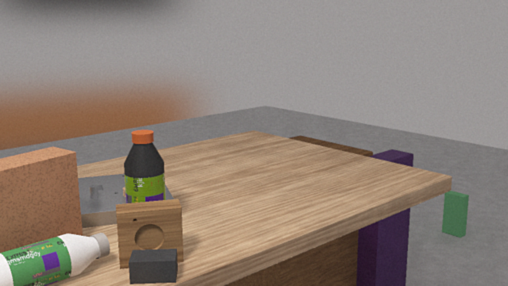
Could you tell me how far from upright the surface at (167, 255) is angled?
90°.

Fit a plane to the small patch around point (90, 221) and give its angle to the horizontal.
90°.

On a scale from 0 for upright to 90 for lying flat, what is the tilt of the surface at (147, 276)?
0°.

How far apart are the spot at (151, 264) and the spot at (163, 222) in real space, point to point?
61mm.

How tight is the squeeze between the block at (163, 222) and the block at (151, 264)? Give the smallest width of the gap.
9mm.

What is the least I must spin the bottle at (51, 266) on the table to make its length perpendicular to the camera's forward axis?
43°.

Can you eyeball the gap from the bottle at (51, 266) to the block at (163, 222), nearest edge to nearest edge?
10mm.

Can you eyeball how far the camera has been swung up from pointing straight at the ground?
76°.

